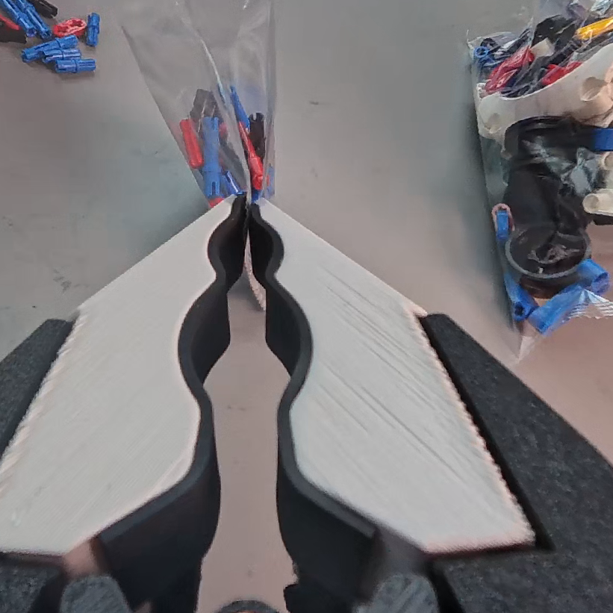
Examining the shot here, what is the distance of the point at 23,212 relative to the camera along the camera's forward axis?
19.3 cm

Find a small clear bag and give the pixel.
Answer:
(218, 89)

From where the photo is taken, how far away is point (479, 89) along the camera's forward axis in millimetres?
304

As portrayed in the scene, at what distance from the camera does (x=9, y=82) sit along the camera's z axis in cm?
21.6

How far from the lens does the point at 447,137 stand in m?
0.293

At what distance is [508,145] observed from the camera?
0.260 metres

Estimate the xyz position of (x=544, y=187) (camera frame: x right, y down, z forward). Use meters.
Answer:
(0.093, -0.049, 0.243)

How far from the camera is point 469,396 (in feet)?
0.280

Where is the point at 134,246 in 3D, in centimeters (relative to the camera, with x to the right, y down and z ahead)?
(-6.0, -2.2, 20.3)

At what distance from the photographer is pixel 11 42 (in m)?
0.225

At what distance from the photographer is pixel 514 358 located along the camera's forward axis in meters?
0.240
